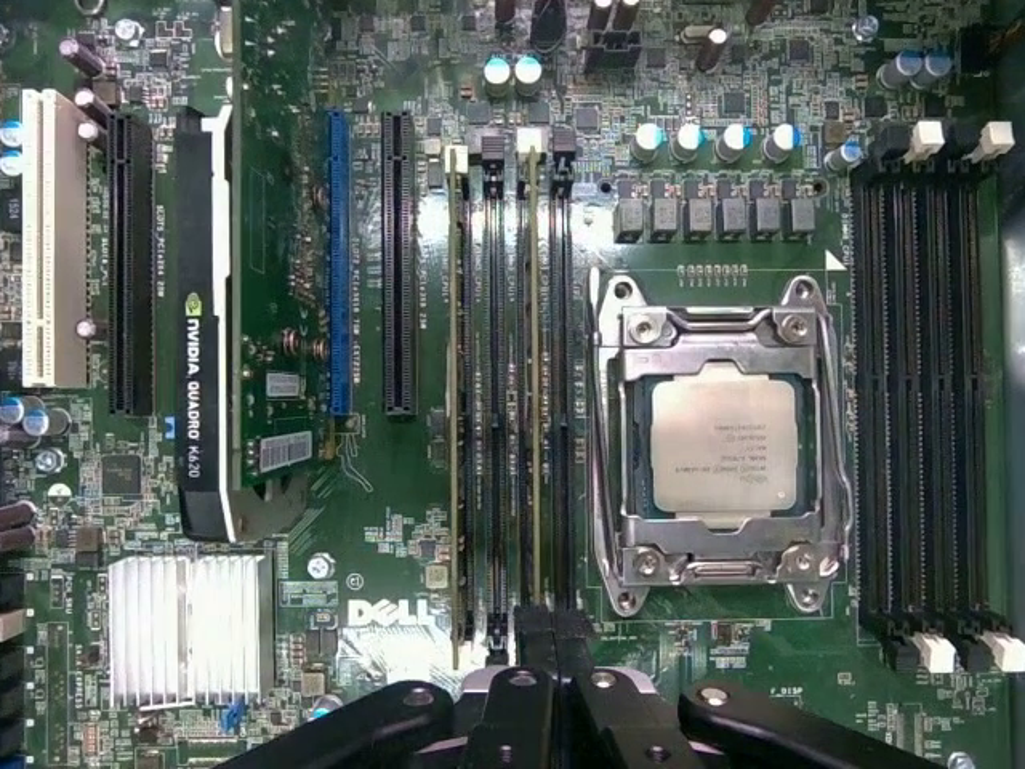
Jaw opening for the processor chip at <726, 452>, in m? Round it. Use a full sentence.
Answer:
To grasp the processor chip at <726, 452>, the gripper must open about 0.04 meters.
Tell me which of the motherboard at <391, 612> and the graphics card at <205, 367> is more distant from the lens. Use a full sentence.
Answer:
Looking at the motherboard at <391, 612> and the graphics card at <205, 367>, the one further back is the motherboard.
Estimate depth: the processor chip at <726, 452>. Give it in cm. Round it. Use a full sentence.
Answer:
In camera coordinates, the processor chip at <726, 452> has a depth of 19 centimeters.
